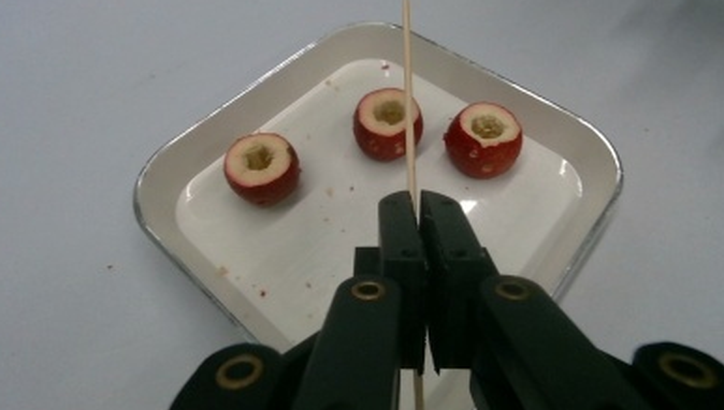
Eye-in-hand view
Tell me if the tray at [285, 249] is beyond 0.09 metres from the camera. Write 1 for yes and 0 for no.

1

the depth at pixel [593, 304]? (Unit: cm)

14.5 centimetres.

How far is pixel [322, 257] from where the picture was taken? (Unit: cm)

15.6 centimetres.

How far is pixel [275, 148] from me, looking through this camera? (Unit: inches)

6.4 inches.

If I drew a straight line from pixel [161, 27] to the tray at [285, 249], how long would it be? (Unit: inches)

6.8 inches.

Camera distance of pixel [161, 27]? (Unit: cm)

24.2 centimetres.

